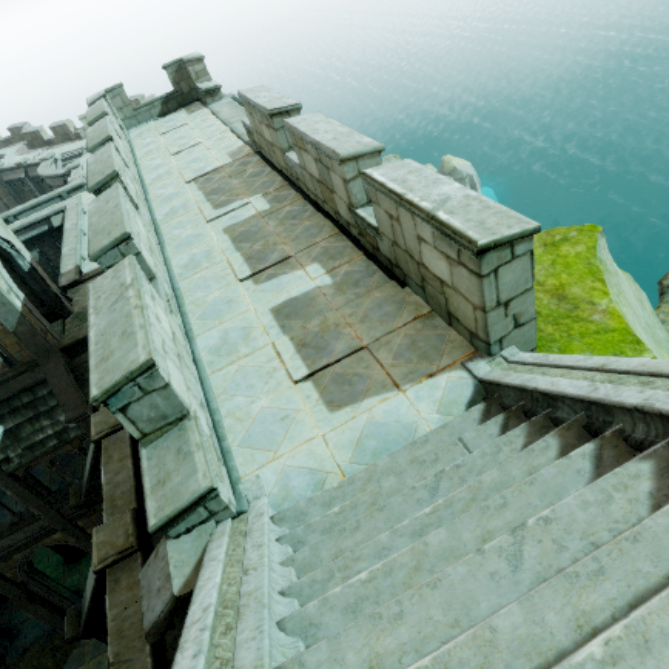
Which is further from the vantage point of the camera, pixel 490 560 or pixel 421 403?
pixel 421 403

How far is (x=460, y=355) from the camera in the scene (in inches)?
201

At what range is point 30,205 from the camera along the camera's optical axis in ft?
98.2

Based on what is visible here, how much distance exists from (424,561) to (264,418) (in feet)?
9.53

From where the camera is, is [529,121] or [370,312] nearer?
[370,312]

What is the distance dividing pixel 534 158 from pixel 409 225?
64377 mm

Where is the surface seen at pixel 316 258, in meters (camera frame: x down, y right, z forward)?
(-1.13, -0.26, 7.36)

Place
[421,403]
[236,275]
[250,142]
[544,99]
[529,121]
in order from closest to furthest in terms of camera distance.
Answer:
[421,403]
[236,275]
[250,142]
[529,121]
[544,99]

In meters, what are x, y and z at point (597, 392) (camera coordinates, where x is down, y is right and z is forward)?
(0.37, 1.67, 3.13)

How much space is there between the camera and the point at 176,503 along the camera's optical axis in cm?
409

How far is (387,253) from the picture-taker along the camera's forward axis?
20.6 ft

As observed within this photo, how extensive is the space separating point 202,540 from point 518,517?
8.95ft

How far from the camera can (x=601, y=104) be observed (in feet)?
243

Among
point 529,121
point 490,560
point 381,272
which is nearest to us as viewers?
point 490,560

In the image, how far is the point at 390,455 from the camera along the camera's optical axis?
13.9ft

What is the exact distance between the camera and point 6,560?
58.6ft

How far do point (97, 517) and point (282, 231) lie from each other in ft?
51.0

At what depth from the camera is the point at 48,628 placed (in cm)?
2074

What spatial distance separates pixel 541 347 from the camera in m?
5.36

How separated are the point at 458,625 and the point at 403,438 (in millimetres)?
2452

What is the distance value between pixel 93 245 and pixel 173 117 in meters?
11.8

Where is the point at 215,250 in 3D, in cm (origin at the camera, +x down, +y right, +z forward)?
(-144, -204, 847)
